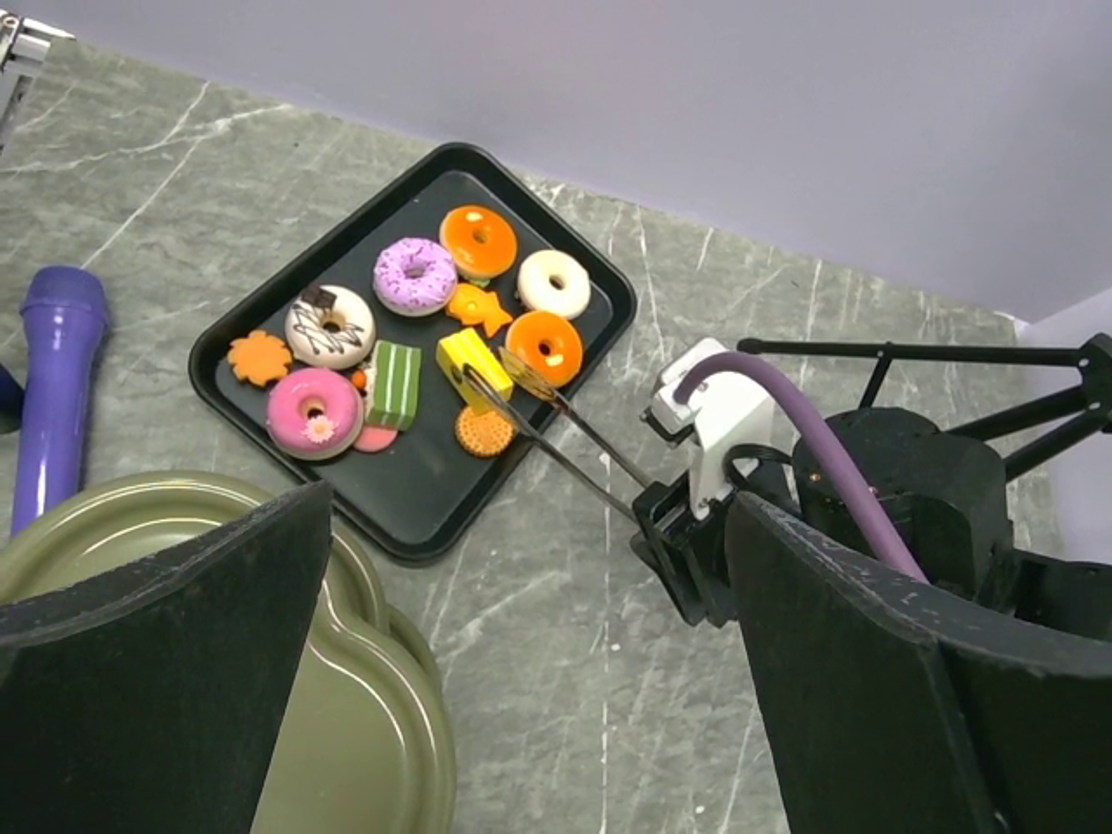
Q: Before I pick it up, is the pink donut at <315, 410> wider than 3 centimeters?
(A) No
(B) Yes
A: B
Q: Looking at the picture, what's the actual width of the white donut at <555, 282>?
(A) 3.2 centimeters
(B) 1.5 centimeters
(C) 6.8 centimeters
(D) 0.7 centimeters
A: C
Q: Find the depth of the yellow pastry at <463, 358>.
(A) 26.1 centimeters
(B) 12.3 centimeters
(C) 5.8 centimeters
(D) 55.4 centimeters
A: D
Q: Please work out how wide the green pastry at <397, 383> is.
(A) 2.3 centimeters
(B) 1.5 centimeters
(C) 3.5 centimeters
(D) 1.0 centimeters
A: C
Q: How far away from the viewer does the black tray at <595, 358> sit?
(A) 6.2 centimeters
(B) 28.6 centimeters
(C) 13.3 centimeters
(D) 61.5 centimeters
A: D
